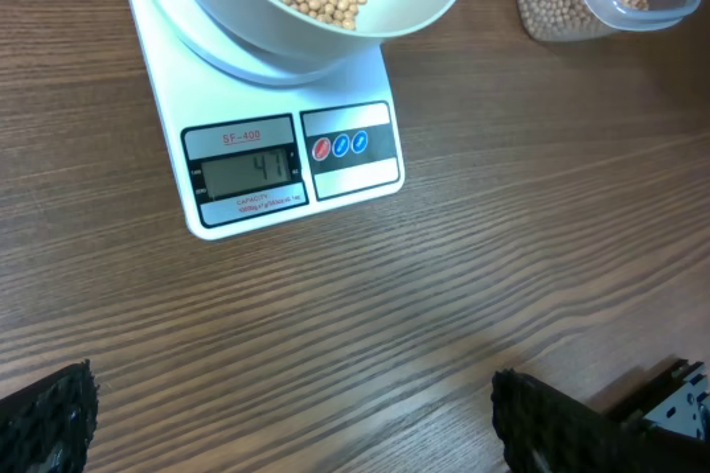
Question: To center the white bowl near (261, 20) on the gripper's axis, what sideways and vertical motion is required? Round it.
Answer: It's 0.02 meters to the left and 0.08 meters up in the gripper's frame.

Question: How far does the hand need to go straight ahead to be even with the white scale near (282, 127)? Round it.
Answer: Roughly 0.19 meters ahead of the tips.

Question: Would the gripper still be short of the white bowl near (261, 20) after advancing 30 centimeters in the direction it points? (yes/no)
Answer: No.

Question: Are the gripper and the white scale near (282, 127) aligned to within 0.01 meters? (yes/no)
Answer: No.

